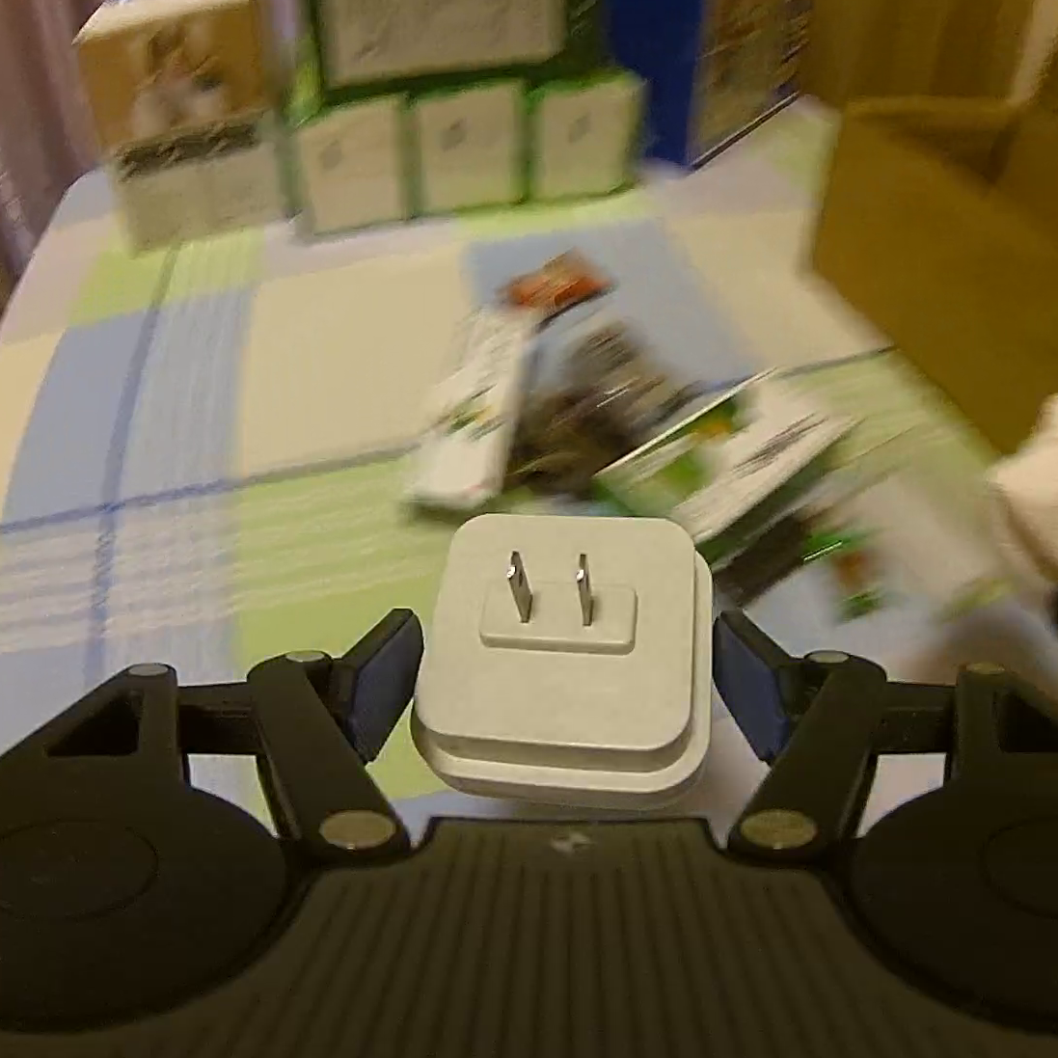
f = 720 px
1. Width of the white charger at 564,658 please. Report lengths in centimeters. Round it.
Maybe 5 centimeters.
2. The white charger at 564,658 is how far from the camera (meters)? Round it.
The depth is 0.13 meters.
